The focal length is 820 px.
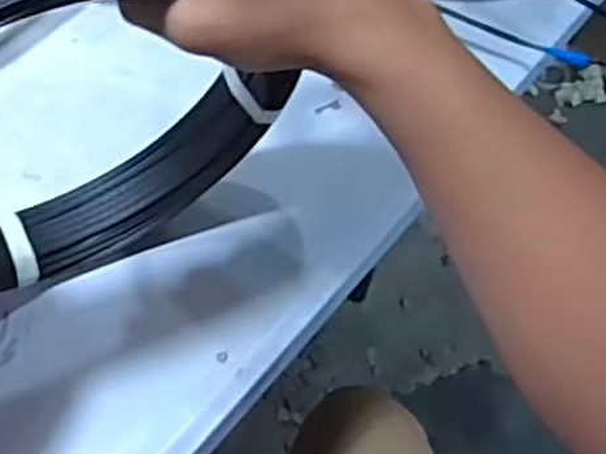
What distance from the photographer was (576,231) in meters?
0.351

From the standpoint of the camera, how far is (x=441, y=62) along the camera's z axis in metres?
0.348

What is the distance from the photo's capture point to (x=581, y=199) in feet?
1.164

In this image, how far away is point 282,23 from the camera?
0.332 metres

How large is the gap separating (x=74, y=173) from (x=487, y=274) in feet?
1.105

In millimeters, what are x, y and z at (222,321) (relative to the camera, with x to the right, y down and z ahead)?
(-54, 62, 540)

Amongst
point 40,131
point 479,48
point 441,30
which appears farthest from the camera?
point 479,48

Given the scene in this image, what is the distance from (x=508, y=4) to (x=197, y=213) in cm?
34.0

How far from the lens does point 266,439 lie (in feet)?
4.025

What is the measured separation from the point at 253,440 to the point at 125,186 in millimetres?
757

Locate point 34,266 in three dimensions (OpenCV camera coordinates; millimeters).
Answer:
(-176, 26, 521)

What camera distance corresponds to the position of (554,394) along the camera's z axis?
371 millimetres

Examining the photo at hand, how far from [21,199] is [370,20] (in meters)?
0.339

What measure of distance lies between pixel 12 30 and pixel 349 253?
332 mm

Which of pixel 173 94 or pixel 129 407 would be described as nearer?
pixel 129 407

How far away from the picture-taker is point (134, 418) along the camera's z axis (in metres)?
0.503

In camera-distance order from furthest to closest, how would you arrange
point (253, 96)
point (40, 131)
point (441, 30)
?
point (40, 131) → point (253, 96) → point (441, 30)

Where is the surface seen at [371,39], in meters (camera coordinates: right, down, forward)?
(0.028, -0.077, 0.337)

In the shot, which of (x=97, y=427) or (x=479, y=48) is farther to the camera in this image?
(x=479, y=48)

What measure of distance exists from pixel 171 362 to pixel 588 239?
0.904 feet

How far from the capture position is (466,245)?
1.226ft

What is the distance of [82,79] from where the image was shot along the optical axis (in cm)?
62.7

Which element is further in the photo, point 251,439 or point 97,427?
point 251,439
